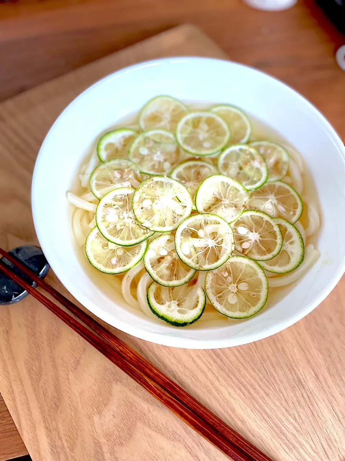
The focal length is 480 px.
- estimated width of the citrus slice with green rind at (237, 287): 4.0 centimeters
